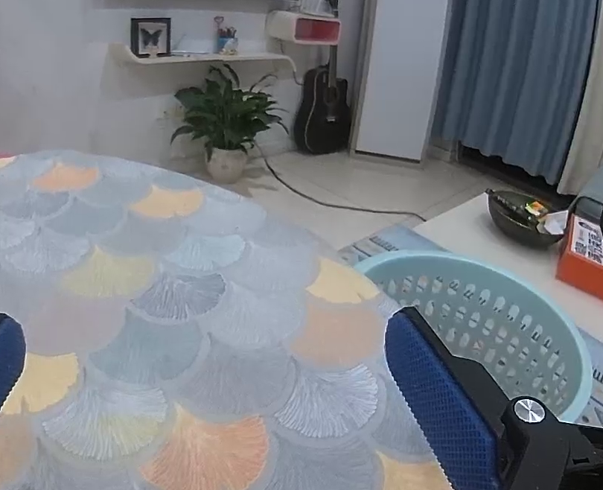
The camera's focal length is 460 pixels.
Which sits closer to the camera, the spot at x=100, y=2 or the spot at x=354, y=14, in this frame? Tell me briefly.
Should be the spot at x=100, y=2.

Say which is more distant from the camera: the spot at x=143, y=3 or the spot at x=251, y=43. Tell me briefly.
The spot at x=251, y=43, by depth.

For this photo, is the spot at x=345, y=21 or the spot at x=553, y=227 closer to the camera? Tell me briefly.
Going with the spot at x=553, y=227.

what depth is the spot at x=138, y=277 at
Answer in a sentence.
The spot at x=138, y=277 sits about 26cm away.

